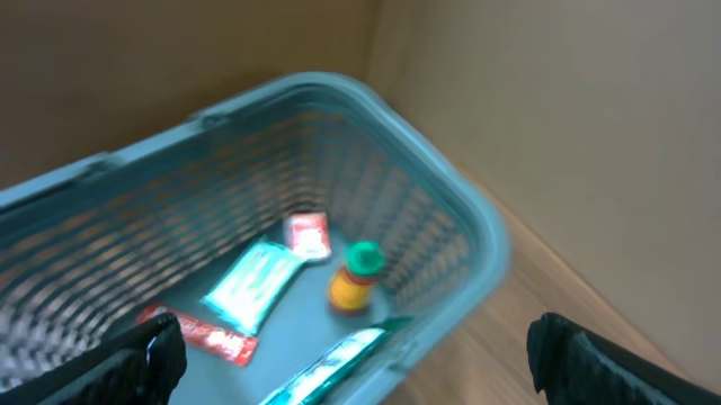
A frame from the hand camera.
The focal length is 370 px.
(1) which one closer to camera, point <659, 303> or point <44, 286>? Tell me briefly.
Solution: Of the two, point <659, 303> and point <44, 286>, the one nearest the camera is point <44, 286>.
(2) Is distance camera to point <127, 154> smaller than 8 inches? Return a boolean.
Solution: False
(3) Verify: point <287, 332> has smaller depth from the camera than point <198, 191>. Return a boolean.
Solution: False
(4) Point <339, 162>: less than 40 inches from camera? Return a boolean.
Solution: True
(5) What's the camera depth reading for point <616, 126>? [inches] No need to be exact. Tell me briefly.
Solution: The distance between the lens and point <616, 126> is 20 inches.
